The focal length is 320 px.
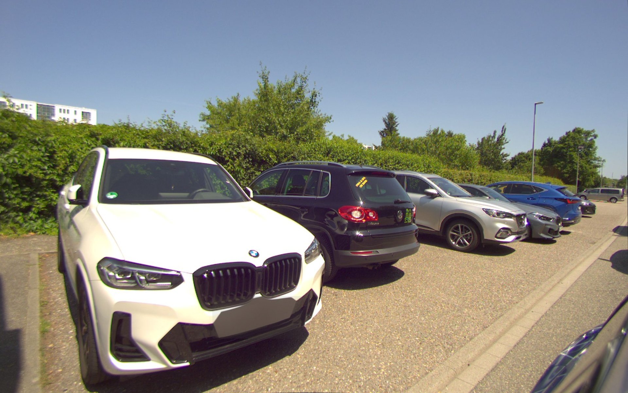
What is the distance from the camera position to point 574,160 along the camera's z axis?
7273 centimetres

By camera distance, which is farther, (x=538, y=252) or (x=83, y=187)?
(x=538, y=252)

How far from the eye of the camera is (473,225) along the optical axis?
688 centimetres

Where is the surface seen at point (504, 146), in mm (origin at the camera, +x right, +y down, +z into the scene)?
(17800, -4063, 29677)

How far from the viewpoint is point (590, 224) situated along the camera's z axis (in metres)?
13.4

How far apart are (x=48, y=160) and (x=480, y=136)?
3382 cm

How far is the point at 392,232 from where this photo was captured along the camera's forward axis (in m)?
4.33

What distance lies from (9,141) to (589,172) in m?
93.1

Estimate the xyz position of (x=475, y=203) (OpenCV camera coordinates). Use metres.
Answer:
(3.51, 0.22, 6.88)

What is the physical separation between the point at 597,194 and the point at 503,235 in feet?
159

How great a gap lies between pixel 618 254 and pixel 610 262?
133 cm

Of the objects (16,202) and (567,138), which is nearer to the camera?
(16,202)

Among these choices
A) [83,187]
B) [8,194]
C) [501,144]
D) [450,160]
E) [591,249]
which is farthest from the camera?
[501,144]

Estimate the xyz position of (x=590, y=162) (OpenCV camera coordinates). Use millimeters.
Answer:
(61844, -6455, 71461)

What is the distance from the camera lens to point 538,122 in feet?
92.2

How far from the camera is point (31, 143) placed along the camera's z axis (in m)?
6.07

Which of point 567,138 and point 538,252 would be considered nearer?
point 538,252

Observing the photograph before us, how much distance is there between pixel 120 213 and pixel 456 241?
21.8ft

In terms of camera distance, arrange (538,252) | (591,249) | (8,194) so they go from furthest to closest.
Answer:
(591,249), (538,252), (8,194)

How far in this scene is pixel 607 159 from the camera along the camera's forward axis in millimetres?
69822

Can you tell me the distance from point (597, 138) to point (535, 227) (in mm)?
85619

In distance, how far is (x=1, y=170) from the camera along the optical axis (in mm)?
5772

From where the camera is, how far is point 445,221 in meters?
7.30
